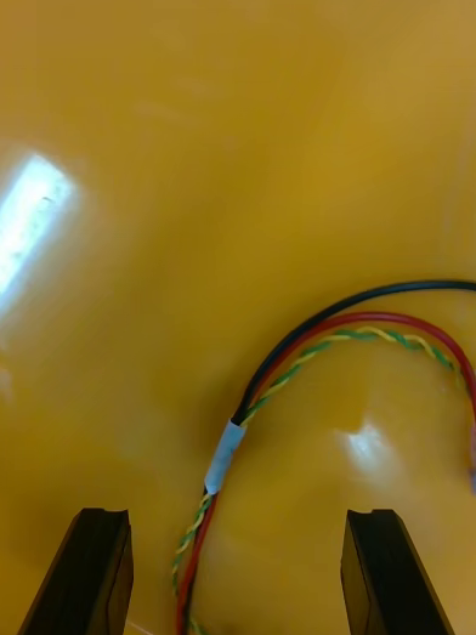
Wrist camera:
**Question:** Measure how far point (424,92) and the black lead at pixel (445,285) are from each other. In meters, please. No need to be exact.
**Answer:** The distance is about 0.04 metres.

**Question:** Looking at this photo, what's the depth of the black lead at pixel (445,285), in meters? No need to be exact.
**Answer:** About 0.10 metres from the camera.

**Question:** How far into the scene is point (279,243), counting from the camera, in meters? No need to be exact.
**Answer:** Close to 0.10 metres.

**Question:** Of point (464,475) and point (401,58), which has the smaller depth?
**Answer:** Point (401,58), I think.

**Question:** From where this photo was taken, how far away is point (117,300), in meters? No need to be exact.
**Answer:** 0.11 metres.

